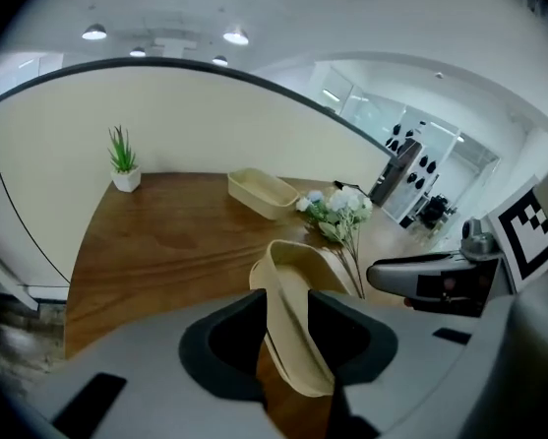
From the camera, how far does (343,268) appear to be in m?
0.28

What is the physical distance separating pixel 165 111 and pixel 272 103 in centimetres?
26.7

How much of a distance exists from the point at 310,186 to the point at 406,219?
3.34m

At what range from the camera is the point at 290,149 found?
463mm

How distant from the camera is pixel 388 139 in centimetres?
247.5

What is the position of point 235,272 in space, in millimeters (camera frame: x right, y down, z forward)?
(-58, 78, 213)

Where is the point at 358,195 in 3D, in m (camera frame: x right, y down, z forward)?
(0.206, -0.059, 0.327)

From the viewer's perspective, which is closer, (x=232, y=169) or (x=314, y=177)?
(x=232, y=169)

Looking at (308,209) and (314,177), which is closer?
(308,209)

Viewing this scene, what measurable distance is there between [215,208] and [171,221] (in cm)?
9.2

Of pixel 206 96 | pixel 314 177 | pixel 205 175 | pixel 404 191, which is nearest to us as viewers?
pixel 206 96

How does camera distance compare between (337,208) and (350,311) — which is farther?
(337,208)

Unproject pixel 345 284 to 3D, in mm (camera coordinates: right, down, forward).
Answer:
(132, 123, 244)

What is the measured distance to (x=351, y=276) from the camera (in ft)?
0.87

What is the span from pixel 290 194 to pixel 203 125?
283 millimetres

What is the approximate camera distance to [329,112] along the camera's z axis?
16.71 inches

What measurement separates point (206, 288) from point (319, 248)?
224 millimetres

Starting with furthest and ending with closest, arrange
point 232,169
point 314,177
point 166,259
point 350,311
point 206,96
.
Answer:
point 314,177
point 232,169
point 206,96
point 166,259
point 350,311

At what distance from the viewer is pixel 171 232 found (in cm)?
22.6

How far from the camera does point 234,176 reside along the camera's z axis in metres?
0.36

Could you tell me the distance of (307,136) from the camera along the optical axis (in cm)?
45.3

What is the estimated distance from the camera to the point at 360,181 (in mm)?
776

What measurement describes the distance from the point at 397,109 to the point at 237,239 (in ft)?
13.38
